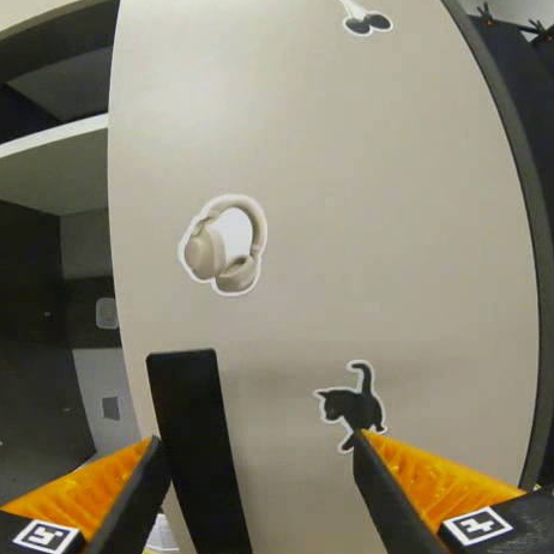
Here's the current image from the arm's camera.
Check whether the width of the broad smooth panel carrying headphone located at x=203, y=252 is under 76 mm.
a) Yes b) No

a) Yes

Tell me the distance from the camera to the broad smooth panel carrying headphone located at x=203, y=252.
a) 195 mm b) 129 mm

a) 195 mm

